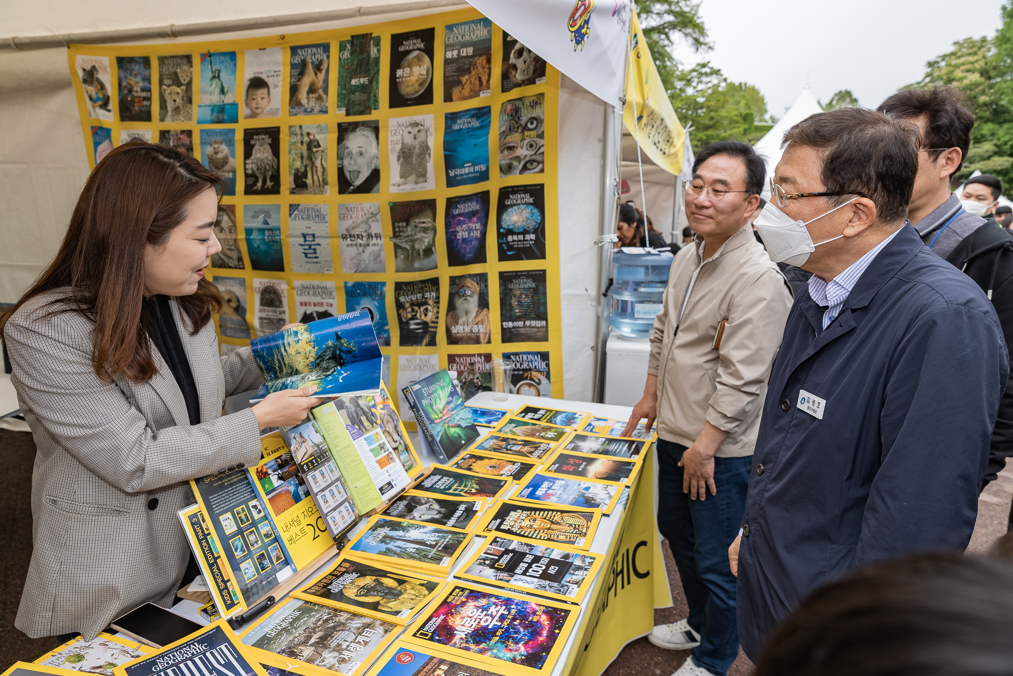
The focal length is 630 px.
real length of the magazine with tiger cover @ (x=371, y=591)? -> It comes to about 0.25 metres.
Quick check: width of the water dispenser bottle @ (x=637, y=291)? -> Just about 0.25 metres.
